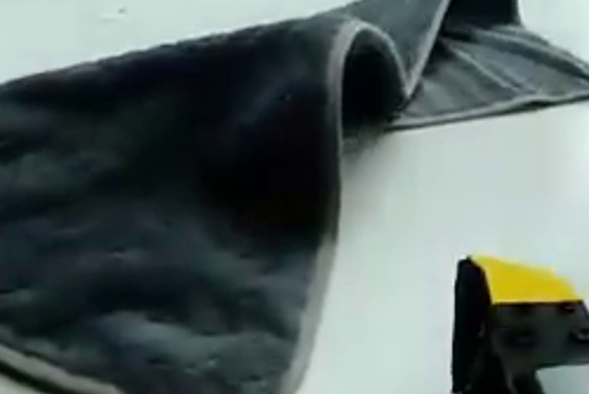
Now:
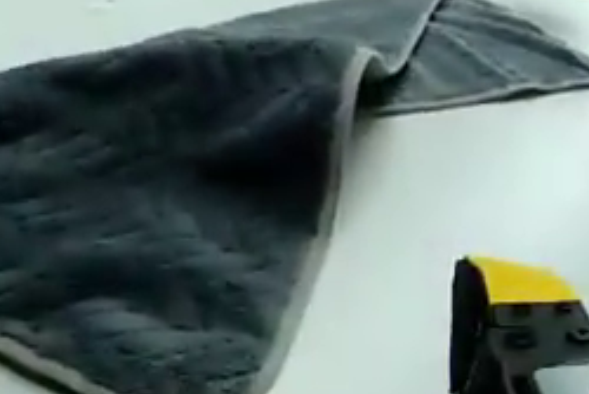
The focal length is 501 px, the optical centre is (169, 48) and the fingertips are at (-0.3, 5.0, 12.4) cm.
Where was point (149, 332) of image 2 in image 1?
[177, 341]
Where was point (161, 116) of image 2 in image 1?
[162, 127]
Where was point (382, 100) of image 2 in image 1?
[392, 114]
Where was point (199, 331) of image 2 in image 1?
[225, 335]
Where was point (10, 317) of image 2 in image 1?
[33, 336]
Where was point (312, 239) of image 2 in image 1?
[320, 240]
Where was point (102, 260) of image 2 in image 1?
[118, 274]
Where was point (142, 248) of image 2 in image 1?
[156, 260]
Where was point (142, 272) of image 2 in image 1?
[161, 284]
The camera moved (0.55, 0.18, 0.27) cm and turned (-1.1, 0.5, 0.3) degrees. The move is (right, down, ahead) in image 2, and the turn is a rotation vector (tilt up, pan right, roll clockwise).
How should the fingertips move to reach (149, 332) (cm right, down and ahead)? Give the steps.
Same point in image 1: (177, 341)
Lens distortion: too large to triangulate
Estimated depth ~ 15.6 cm
Right of the camera ~ -0.7 cm
Down from the camera ~ 10.0 cm
From the fingertips = (right, down, depth) - fingertips = (-0.7, 10.0, 15.6) - (-0.3, 5.0, 12.4) = (-0.4, 5.0, 3.2) cm
Would closing now pinch that exact spot? no
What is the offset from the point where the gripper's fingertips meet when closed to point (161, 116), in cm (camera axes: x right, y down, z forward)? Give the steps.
Same point in image 1: (162, 127)
Lens distortion: small
Without the rotation = (162, 127) rotated by (1.1, -0.5, -0.3) degrees = (158, 117)
Disparity in x = 158 - 161 = -3 px, too small to triangulate
Estimated depth ~ 25.2 cm
Right of the camera = (x - centre x) * depth / focal length = (161 - 169) * 25.2 / 501 = -0.4 cm
Down from the camera = (y - centre y) * depth / focal length = (116 - 48) * 25.2 / 501 = 3.4 cm
From the fingertips = (right, down, depth) - fingertips = (-0.4, 3.4, 25.2) - (-0.3, 5.0, 12.4) = (-0.1, -1.6, 12.8) cm
Would closing now pinch that exact spot? no
